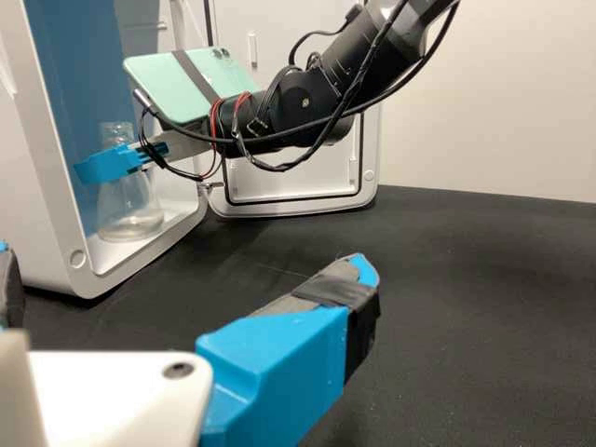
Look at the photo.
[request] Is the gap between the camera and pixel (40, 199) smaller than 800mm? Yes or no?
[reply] yes
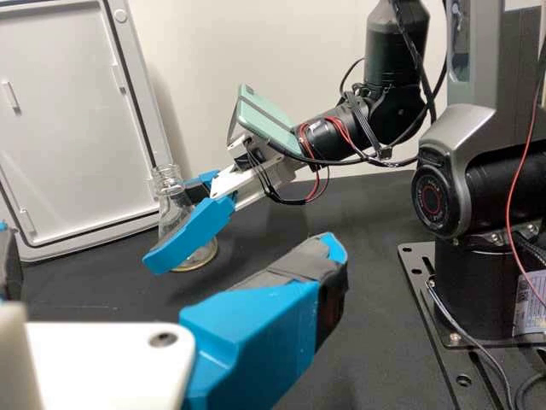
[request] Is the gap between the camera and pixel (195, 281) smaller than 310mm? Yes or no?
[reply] no
